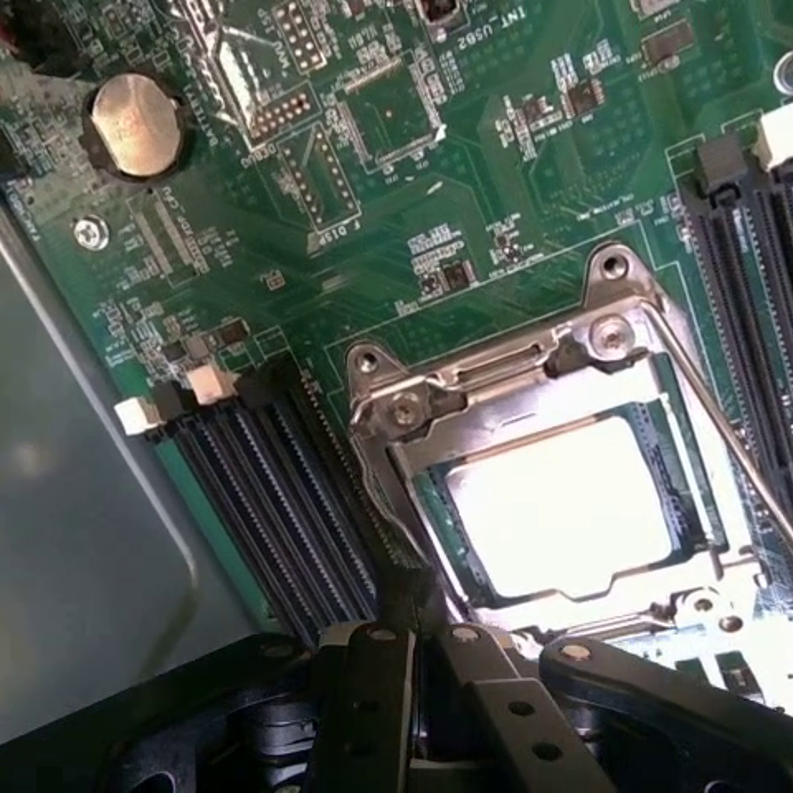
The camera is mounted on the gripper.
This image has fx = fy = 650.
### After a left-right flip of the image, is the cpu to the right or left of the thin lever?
right

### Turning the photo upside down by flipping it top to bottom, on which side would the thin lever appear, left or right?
right

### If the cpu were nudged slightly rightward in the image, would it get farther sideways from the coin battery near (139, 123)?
yes

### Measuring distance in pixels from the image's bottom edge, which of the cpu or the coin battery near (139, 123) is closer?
the cpu

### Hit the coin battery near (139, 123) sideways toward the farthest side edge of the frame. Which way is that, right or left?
right

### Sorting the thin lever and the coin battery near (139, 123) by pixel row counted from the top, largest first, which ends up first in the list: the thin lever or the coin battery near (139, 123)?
the thin lever

